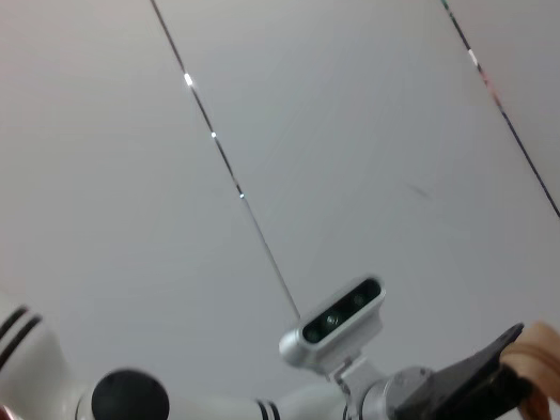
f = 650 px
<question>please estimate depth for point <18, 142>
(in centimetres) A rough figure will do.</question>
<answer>92 cm.</answer>
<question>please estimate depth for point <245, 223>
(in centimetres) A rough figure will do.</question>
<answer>93 cm.</answer>
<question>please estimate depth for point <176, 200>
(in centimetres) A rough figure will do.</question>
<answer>93 cm.</answer>
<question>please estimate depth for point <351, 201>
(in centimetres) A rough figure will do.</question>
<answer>95 cm.</answer>
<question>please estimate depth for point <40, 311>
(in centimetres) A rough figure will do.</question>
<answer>89 cm.</answer>
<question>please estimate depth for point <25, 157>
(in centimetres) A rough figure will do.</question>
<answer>92 cm.</answer>
